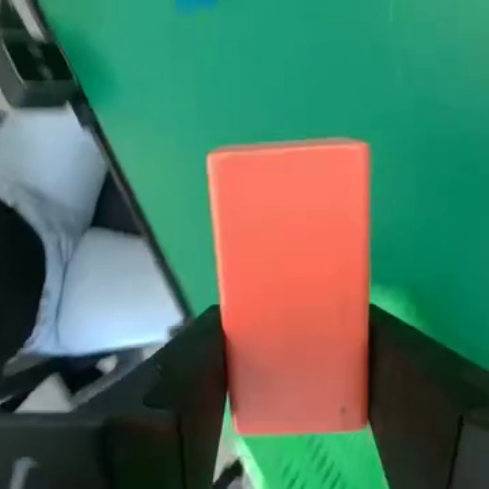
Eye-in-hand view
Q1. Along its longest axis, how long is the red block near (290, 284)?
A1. 5.9 centimeters

